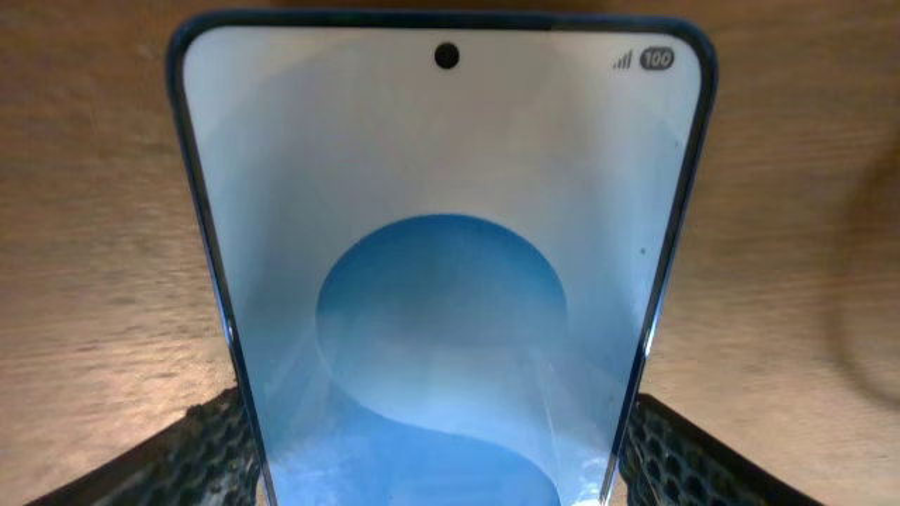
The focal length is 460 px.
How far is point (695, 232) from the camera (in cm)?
9.8
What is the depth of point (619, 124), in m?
0.067
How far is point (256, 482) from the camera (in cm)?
9.0
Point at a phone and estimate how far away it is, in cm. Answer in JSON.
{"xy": [442, 155], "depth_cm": 6.8}
